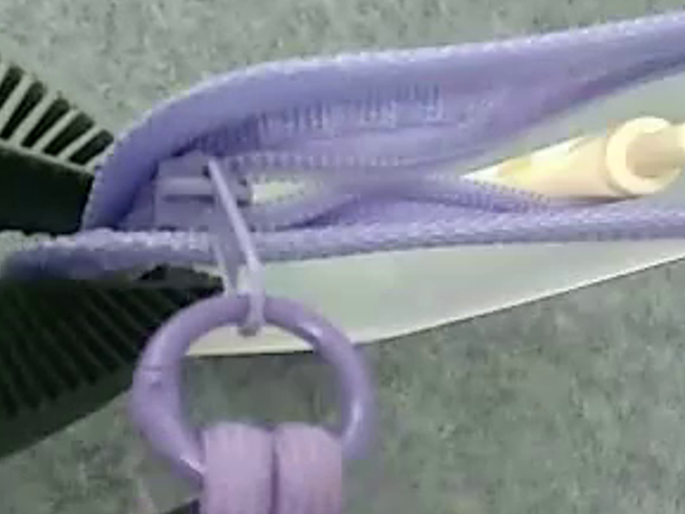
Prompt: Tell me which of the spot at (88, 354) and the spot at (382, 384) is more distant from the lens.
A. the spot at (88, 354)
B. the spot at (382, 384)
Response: B.

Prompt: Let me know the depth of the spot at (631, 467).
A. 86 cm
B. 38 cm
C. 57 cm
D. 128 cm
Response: B.

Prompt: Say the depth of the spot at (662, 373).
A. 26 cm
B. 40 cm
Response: B.

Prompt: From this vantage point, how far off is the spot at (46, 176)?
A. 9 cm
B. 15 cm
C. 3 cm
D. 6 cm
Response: B.

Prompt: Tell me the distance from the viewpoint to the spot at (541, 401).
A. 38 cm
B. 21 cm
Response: A.

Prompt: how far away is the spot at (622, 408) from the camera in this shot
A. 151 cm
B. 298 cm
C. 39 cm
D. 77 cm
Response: C.

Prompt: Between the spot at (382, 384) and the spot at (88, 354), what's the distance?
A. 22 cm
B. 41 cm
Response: A.

